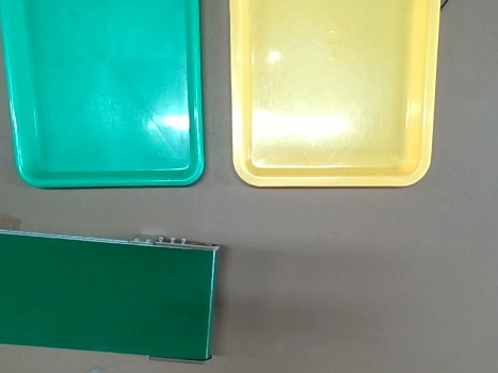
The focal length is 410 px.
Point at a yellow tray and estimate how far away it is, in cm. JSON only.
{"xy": [335, 63], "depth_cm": 55.0}
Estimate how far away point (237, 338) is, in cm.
61.7
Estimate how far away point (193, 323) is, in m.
0.542
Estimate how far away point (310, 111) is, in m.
0.561
